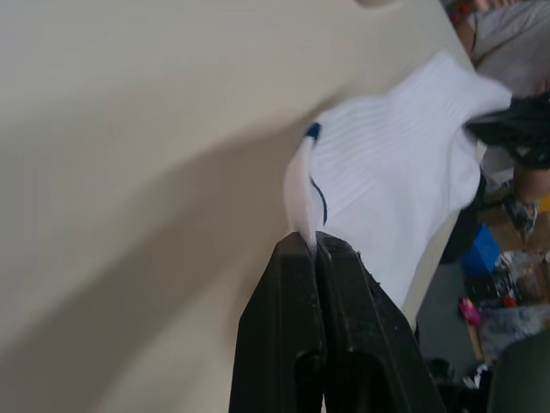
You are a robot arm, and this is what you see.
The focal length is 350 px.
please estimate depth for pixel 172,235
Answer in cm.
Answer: It's 15.2 cm away.
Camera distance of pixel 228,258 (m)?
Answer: That's 0.165 m.
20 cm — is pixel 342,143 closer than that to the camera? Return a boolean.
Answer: True
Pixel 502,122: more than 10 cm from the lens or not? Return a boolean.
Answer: True
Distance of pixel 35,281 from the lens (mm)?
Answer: About 115 mm.
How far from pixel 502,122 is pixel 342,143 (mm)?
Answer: It's about 148 mm.
